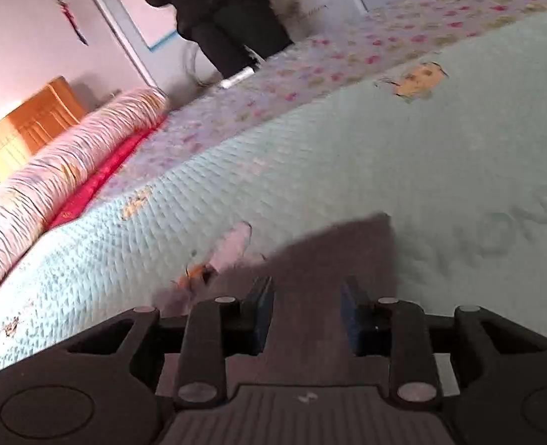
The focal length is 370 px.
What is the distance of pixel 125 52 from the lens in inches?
84.46

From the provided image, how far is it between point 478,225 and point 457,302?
5.9 cm

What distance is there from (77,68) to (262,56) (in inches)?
46.70

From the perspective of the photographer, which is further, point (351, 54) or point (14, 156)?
point (14, 156)

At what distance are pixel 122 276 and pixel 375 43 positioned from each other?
64.4cm

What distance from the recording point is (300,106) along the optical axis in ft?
1.974

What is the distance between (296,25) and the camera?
1.874 meters

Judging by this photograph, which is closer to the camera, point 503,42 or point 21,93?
point 503,42

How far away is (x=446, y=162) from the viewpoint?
276mm

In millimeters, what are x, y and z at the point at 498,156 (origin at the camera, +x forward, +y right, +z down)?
(243, 170, -48)

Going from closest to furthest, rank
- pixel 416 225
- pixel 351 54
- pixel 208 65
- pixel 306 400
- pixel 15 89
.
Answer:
pixel 306 400 → pixel 416 225 → pixel 351 54 → pixel 15 89 → pixel 208 65

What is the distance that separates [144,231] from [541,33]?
0.632 metres

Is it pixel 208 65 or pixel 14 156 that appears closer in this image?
pixel 14 156

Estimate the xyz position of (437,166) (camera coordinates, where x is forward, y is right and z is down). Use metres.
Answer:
(0.280, 0.132, -0.045)

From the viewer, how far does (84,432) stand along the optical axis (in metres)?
0.045

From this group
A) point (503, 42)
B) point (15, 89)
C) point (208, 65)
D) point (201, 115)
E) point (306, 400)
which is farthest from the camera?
point (208, 65)

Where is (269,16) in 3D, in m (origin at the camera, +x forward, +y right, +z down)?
(1.270, -0.029, -0.778)

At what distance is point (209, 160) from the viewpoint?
2.099 ft

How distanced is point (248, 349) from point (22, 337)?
0.655 metres

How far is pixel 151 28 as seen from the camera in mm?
2047

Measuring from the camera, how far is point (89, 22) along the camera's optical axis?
6.186ft

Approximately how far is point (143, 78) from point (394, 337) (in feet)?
8.385

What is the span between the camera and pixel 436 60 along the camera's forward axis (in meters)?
0.449
